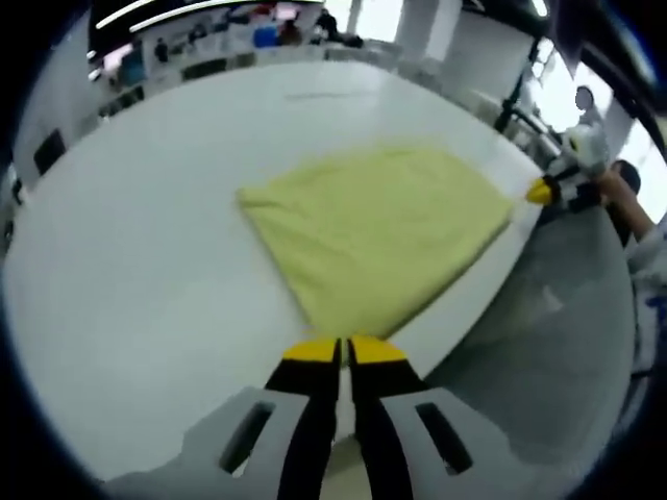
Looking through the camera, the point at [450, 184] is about 32 centimetres away.
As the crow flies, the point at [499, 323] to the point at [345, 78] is 87 centimetres.
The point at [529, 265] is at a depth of 27 centimetres.
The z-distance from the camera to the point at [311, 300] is 18 centimetres.
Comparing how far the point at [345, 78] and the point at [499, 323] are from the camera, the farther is the point at [345, 78].
